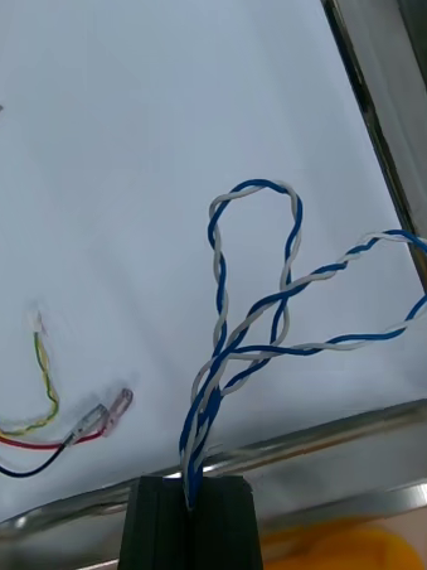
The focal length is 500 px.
Q: Work out whether the spot at (422, 92) or the spot at (292, 563) is the more distant one.
A: Looks like the spot at (292, 563).
Q: What distance is the spot at (294, 6) from the camera at?
A: It's 157 mm away.
Q: What depth does the camera see the spot at (92, 323) at?
A: The depth is 199 mm.
Q: Under 460 mm from the camera, the spot at (315, 560)?
A: Yes
Q: How far from the camera would you say the spot at (76, 208) is?
A: Estimated at 184 mm.
Q: how far apart the spot at (294, 6) and the spot at (255, 363)
A: roughly 129 mm
Q: What's the distance from my viewpoint to the spot at (255, 363)?
A: About 198 mm from the camera.
